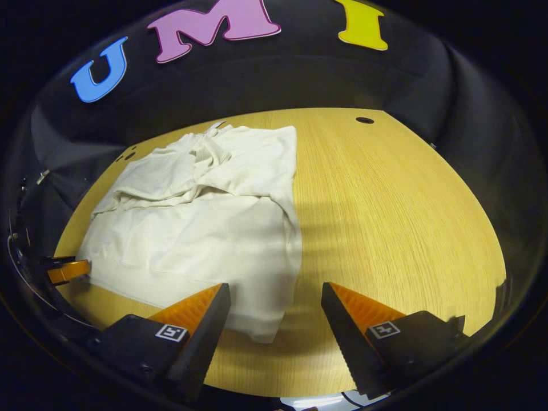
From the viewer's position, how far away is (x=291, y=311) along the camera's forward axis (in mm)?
151

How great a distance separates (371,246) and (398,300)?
81 millimetres

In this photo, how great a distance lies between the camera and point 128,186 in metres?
0.282

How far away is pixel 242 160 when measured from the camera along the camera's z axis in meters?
0.308

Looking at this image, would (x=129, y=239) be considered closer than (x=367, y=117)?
Yes

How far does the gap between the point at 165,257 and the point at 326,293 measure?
7.64 inches

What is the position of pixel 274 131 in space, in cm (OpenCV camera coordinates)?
(0.2, -19.9, 40.0)

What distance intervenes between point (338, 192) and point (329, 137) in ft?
0.668

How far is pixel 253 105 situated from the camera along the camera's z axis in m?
0.533

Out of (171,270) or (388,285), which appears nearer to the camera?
(388,285)

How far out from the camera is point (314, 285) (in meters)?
0.169

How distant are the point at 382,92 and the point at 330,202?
56.6 centimetres

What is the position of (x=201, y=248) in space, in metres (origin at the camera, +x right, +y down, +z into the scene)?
(-0.089, 0.059, 0.206)

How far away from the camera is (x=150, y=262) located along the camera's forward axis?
0.193 m

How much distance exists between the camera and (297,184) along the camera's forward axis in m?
0.281

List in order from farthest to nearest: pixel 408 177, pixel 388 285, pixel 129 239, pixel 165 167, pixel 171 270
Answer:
pixel 165 167 > pixel 408 177 > pixel 129 239 > pixel 171 270 > pixel 388 285

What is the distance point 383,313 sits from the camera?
7.7 cm

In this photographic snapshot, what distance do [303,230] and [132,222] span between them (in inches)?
11.06

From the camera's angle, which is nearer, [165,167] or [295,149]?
[295,149]

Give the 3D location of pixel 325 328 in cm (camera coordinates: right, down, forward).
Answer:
(4.9, 13.3, 13.3)

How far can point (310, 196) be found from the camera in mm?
258

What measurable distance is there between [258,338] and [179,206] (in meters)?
0.242

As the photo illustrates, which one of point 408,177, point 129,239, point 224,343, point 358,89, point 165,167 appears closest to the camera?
point 224,343
